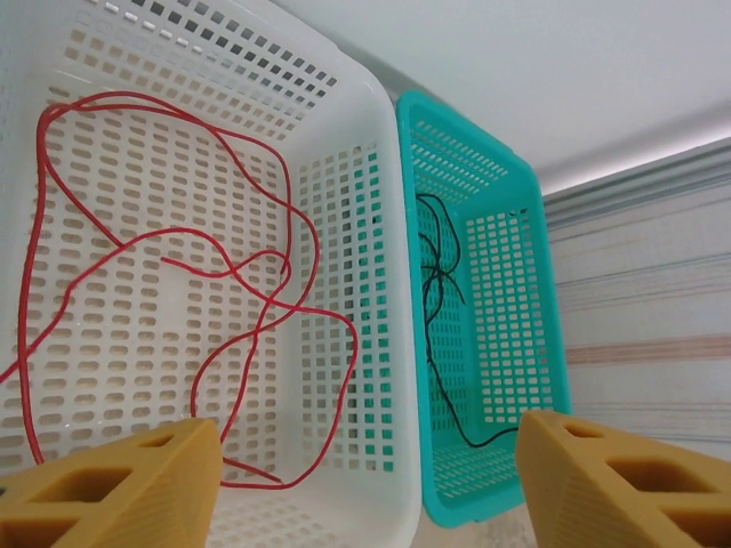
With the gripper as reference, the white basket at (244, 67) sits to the left.
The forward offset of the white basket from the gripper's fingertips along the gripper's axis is 276mm.
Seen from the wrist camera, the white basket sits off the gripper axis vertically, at 64mm up.
